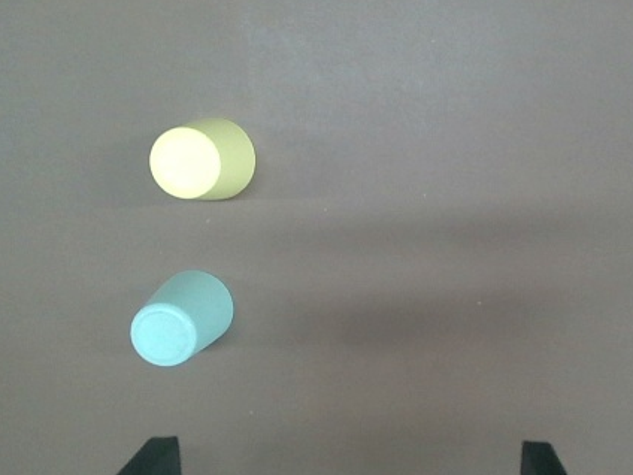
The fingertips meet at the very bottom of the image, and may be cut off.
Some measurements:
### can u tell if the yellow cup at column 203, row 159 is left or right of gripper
Left.

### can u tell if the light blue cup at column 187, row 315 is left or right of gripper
Left.

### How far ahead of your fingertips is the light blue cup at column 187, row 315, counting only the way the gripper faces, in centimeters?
~31.8 centimeters.

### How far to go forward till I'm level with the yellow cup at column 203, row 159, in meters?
~0.308 meters.

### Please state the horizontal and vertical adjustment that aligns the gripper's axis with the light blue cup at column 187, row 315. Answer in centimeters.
16.0 centimeters left, 3.7 centimeters down.

